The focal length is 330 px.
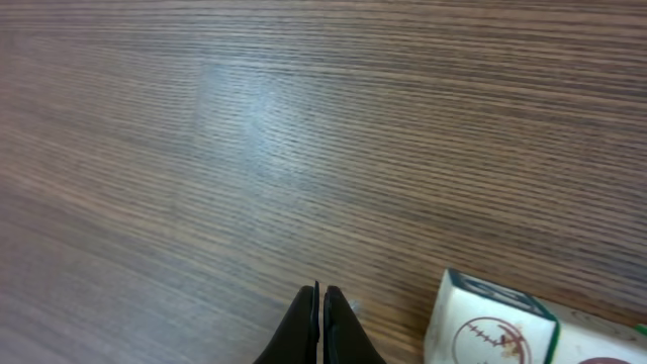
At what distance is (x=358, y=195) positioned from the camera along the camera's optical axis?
0.140 metres

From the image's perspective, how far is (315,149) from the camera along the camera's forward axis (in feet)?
0.484

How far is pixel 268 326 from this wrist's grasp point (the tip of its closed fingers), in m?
0.068

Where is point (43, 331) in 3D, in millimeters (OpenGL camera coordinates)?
(-167, -91, -197)

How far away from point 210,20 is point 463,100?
0.432 feet

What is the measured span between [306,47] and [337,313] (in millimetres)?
121

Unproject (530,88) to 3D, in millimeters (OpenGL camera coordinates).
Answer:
(78, 35, -122)

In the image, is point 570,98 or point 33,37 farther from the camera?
point 33,37

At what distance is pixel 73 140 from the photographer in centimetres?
19.8

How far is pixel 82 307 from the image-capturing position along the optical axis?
188 mm

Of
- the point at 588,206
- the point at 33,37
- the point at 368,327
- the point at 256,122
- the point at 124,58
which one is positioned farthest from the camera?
the point at 33,37

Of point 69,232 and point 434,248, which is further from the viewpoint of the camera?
point 69,232

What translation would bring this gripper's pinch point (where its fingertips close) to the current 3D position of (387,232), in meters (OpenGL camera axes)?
(0.028, 0.014, -0.041)

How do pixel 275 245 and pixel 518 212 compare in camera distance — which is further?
pixel 275 245

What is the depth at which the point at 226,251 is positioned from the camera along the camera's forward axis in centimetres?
15.9

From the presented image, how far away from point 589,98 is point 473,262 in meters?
0.072

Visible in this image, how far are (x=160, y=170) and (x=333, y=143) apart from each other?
0.097 m

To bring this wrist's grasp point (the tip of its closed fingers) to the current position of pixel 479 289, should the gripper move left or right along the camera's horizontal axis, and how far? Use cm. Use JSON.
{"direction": "right", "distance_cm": 5.2}

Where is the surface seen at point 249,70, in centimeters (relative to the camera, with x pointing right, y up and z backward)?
(-3.5, 5.4, -16.1)

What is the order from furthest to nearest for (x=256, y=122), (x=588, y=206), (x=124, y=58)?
(x=124, y=58)
(x=256, y=122)
(x=588, y=206)

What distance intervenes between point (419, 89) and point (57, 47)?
0.742 ft

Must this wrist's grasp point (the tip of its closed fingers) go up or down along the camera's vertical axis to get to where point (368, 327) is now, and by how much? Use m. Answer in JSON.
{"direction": "down", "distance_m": 0.026}

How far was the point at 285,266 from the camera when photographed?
14.9cm

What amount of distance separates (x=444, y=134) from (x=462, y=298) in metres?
0.063

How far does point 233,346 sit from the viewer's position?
156 millimetres

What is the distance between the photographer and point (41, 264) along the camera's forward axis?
0.201m

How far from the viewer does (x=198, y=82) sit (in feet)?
0.559
